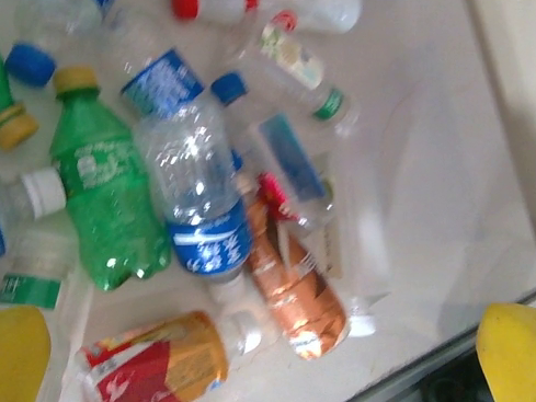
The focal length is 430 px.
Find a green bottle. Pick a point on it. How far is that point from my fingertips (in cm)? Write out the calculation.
Where the fingertips would meet: pixel (262, 327), depth ≈ 9.4 cm
Green bottle: pixel (124, 239), depth ≈ 28.9 cm
Forward = object depth − fingertip depth = 28.9 − 9.4 = 19.5 cm
Right of the fingertips ≈ -8.9 cm
Down from the fingertips ≈ 1.4 cm
Straight-line distance = √(forward² + right² + down²) = √(19.5² + (-8.9)² + 1.4²) = 21.5 cm
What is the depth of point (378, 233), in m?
0.417
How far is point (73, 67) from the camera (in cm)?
30.9
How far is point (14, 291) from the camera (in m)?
0.261
